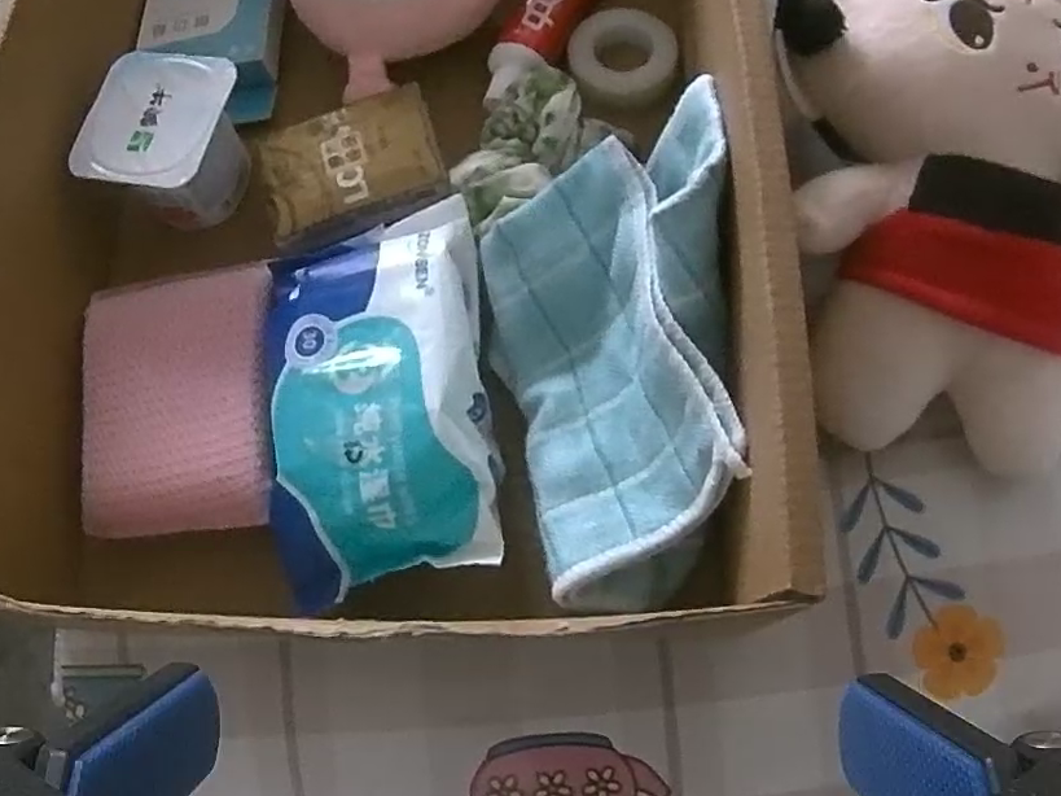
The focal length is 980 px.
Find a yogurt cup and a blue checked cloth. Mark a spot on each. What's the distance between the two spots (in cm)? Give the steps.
Yogurt cup: at (158, 130), depth: about 34.2 cm
Blue checked cloth: at (618, 350), depth: about 33.2 cm
Gap in the image plane: about 19.5 cm
Depth gap = 34.2 - 33.2 = 1.0 cm
Total distance = sqrt(gap in the image plane^2 + depth gap^2) = sqrt(19.5^2 + 1.0^2) = 19.5 cm
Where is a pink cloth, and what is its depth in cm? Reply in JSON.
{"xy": [171, 409], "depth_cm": 34.1}
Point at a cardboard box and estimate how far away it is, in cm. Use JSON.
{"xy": [767, 221], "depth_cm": 25.9}
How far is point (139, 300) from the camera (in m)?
0.360
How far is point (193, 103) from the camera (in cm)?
34.4
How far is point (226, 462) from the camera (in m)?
0.334
